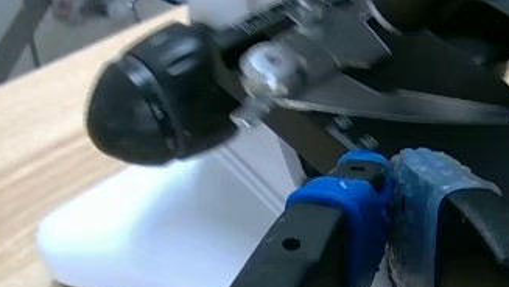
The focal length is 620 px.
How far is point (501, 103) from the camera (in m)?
0.172
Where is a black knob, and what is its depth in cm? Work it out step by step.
Pixel: (161, 106)
Edge pixels: (138, 44), (175, 158)
Apparent size = √((175 - 138)² + (158 - 44)²) = 120 px
Real size ≈ 4.6 cm
Distance = focal length · real size / apparent size = 620 · 4.6 / 120 = 23.8 cm
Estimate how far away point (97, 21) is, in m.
1.611
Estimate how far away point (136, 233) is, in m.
0.296
